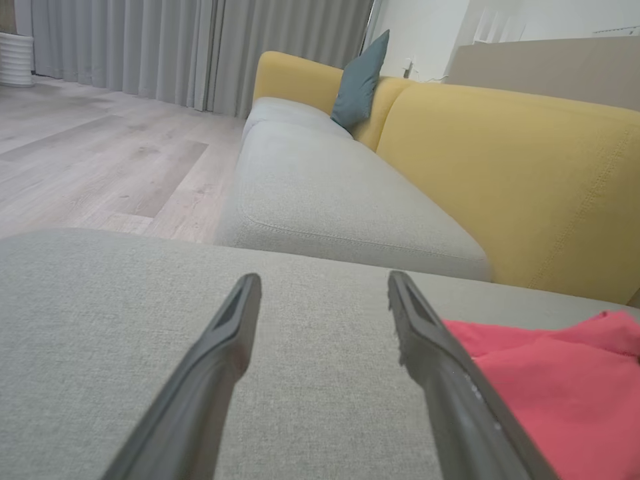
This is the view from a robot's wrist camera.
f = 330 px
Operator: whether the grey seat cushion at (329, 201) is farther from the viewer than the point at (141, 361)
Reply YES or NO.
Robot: YES
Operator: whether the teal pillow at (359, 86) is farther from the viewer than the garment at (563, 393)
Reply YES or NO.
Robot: YES
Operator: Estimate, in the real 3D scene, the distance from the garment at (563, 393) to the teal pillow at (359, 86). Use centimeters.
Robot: Somewhere around 176.7 cm.
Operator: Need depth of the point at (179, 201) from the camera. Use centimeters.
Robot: It's about 132.8 cm away.
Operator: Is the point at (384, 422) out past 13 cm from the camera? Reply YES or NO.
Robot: YES
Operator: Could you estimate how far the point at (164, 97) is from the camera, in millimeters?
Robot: Depth: 3277 mm.
